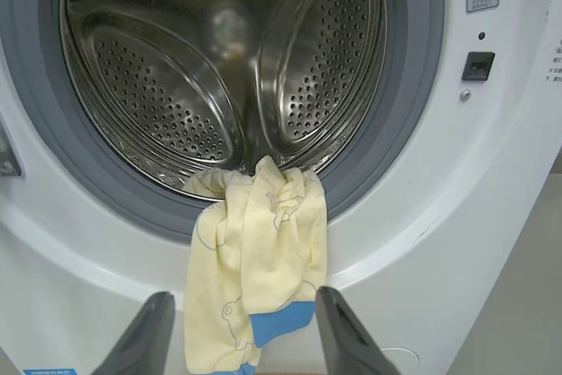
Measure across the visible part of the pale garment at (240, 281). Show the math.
True size ≈ 14.0 cm
Edges: (187, 281), (324, 281)
Apparent size = 324 - 187 = 137 px
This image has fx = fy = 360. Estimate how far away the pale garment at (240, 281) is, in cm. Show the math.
Depth = focal length * true size / apparent size = 360 * 14.0 / 137 = 36.8 cm
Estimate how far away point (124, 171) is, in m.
0.324
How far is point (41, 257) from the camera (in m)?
0.330
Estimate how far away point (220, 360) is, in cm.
38.5
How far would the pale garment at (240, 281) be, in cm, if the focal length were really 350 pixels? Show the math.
Depth = focal length * true size / apparent size = 350 * 14.0 / 137 = 35.8 cm
